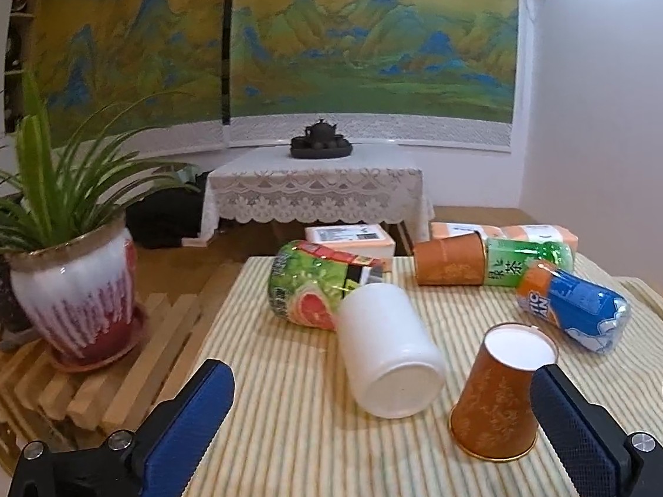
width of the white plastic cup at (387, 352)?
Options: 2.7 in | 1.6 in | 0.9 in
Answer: 2.7 in
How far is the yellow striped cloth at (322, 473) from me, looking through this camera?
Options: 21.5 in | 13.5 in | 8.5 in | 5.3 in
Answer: 8.5 in
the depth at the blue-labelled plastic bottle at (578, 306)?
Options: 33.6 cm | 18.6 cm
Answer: 33.6 cm
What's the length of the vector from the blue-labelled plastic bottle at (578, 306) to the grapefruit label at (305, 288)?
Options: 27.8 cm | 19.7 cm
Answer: 27.8 cm
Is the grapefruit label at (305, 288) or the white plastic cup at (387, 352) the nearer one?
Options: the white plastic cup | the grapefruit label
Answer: the white plastic cup
